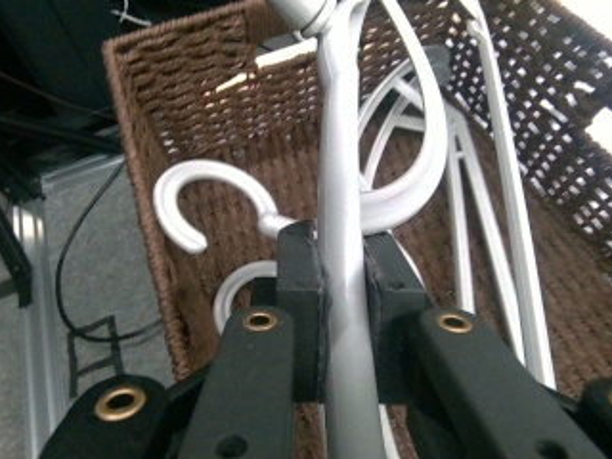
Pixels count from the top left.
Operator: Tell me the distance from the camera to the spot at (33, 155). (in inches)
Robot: 46.3
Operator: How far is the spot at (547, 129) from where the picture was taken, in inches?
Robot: 11.2
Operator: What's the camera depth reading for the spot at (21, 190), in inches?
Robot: 44.7
